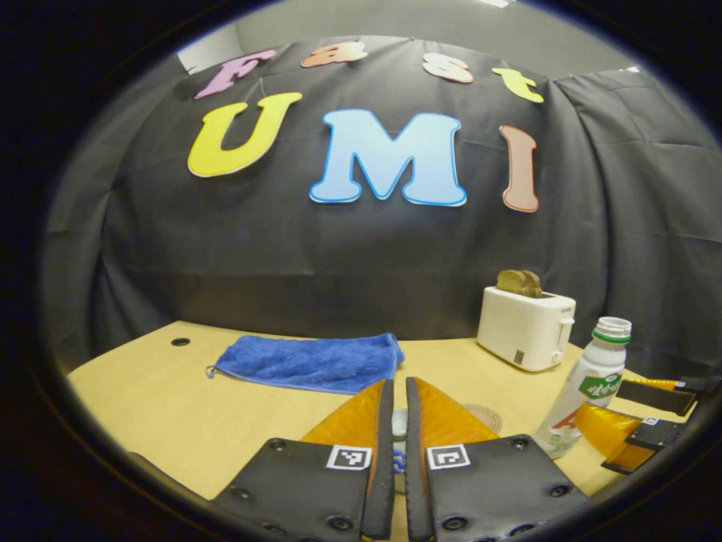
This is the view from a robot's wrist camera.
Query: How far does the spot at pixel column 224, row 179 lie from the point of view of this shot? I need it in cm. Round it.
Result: The depth is 56 cm.
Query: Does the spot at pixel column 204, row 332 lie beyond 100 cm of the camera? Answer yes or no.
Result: no
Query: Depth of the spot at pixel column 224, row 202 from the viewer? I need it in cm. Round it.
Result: 57 cm or so.
